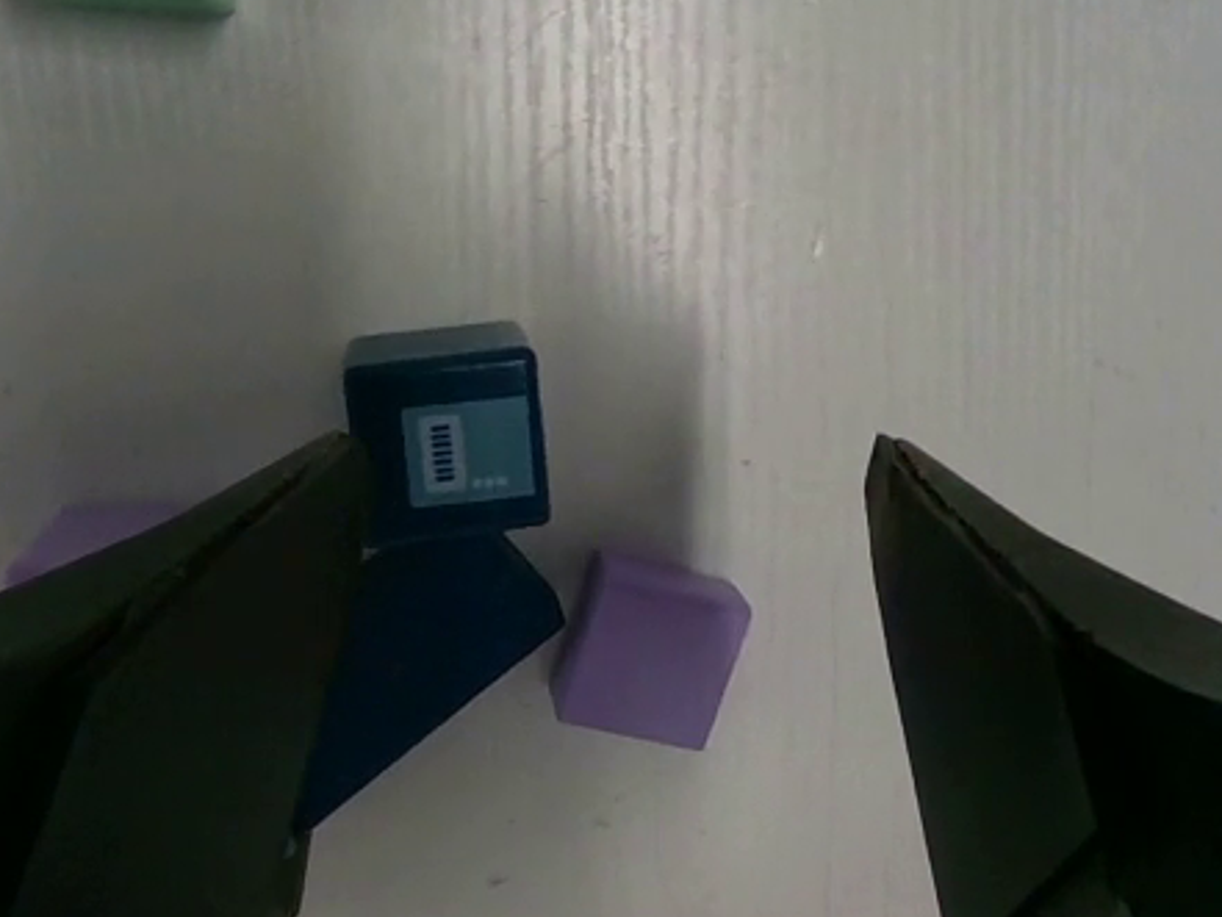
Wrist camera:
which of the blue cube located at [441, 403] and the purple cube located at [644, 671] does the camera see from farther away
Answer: purple cube
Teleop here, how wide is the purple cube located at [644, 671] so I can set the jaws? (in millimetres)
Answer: 31
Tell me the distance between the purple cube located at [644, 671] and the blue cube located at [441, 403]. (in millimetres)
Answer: 68
